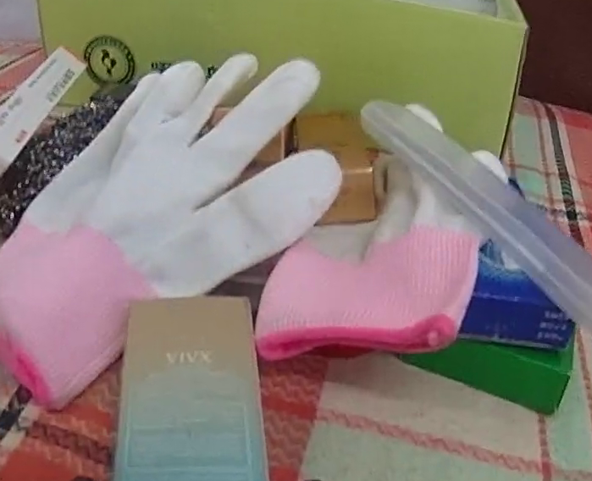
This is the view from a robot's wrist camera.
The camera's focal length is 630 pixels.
The tall gradient carton located at (190,468) has a depth from the camera of 5.2 inches.
Of the surface at (413,91) and the surface at (323,328), the one nearer the lens is the surface at (323,328).
As the crow flies, the surface at (252,372) to the tall gradient carton located at (190,468) is 1.3 inches.
The green box located at (279,19) lies at roughly 12.4 inches from the camera.
In camera coordinates, the surface at (477,387) has a depth of 8.3 inches.
Seen from the camera, the surface at (493,428) lies at a depth of 7.7 inches.
